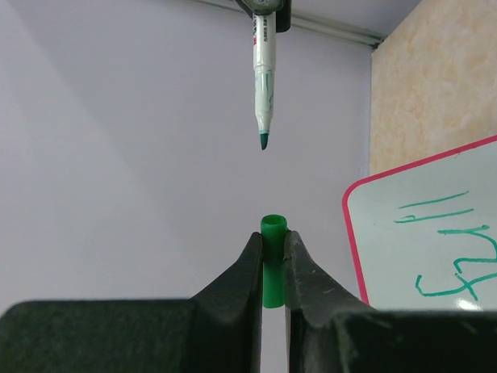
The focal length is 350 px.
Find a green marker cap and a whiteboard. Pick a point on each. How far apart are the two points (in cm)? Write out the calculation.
Green marker cap: at (273, 222), depth ≈ 14.1 cm
Whiteboard: at (480, 224), depth ≈ 29.0 cm
Difference in the image plane ≈ 17.3 cm
Depth difference = 29.0 − 14.1 = 14.9 cm
Straight-line distance = √(difference in the image plane² + depth difference²) = √(17.3² + 14.9²) = 22.8 cm
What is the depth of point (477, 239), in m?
0.285
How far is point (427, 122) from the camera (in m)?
0.620
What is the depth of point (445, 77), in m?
0.587
